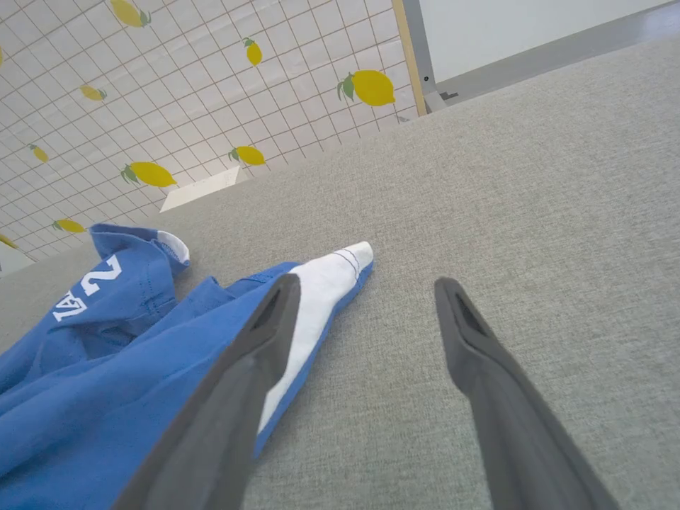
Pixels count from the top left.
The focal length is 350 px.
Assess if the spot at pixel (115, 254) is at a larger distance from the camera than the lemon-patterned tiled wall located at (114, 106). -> No.
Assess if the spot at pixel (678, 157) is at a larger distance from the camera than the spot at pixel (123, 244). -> No.
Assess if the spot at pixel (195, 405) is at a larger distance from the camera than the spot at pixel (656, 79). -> No.
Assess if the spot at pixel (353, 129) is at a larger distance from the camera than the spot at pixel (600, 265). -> Yes.
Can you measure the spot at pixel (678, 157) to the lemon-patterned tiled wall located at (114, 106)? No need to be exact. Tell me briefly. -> approx 92 centimeters
